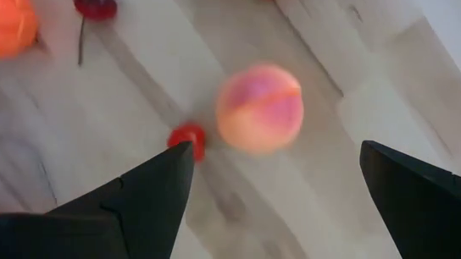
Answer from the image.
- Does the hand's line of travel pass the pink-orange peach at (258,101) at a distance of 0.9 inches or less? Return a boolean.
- true
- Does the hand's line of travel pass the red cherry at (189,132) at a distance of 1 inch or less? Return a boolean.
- false
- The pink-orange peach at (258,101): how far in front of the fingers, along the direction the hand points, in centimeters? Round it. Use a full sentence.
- Counting only the direction the gripper points, the pink-orange peach at (258,101) is ahead of the jaw tips by 4 centimeters.
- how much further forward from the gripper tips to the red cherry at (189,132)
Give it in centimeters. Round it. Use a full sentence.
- The along-axis distance from the fingertips to the red cherry at (189,132) works out to 6 centimeters.
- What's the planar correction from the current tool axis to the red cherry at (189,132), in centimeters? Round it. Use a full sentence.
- In the tool frame, pointing the fingers straight at the red cherry at (189,132) calls for a shift of 6 centimeters to the left and 2 centimeters down.
